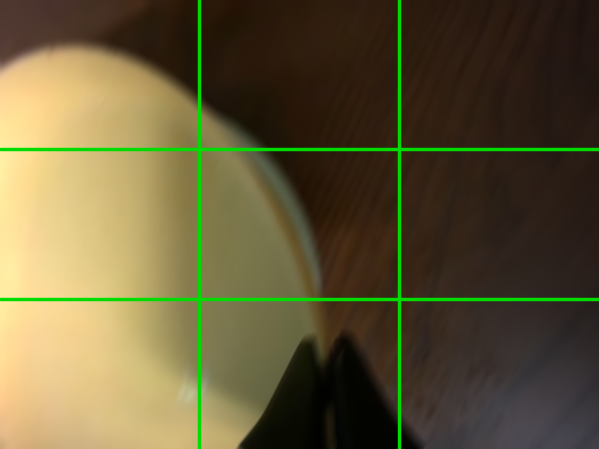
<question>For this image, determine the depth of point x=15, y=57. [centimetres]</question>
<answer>24.1</answer>
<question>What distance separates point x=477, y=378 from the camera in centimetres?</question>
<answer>18.0</answer>
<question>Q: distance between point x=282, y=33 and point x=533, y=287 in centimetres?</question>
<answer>16.9</answer>
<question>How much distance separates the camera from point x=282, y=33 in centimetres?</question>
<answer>20.2</answer>
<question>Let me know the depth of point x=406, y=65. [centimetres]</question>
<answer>18.8</answer>
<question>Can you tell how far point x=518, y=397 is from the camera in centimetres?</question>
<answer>17.6</answer>
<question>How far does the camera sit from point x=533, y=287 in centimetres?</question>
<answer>17.5</answer>
